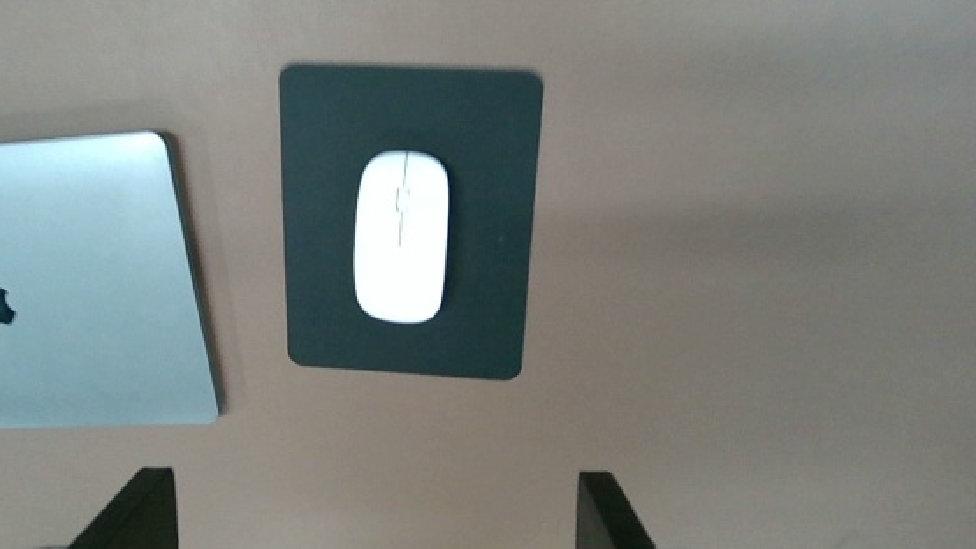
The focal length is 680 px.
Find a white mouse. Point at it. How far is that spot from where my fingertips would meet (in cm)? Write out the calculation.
Where the fingertips would meet: at (376, 506), depth: about 16.4 cm
White mouse: at (403, 189), depth: about 42.0 cm
Ahead = object depth - fingertip depth = 42.0 - 16.4 = 25.6 cm
Right of the fingertips: about 0.1 cm
Down from the fingertips: about -9.9 cm
Straight-line distance = sqrt(ahead^2 + right^2 + down^2) = sqrt(25.6^2 + 0.1^2 + (-9.9)^2) = 27.4 cm
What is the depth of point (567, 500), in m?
0.50
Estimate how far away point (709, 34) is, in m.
0.40
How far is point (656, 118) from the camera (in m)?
0.41
